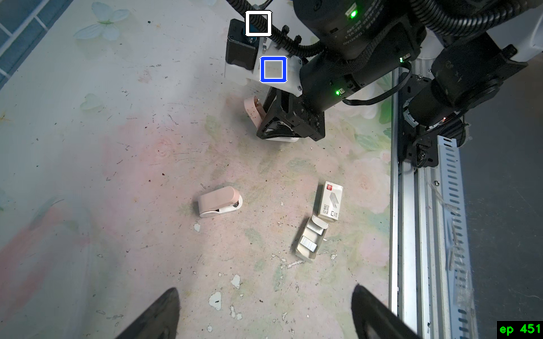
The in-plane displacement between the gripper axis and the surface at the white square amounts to 0 inches left and 5 inches up.
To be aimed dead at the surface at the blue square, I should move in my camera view up.
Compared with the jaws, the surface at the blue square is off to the right.
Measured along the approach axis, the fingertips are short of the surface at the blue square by 6 inches.
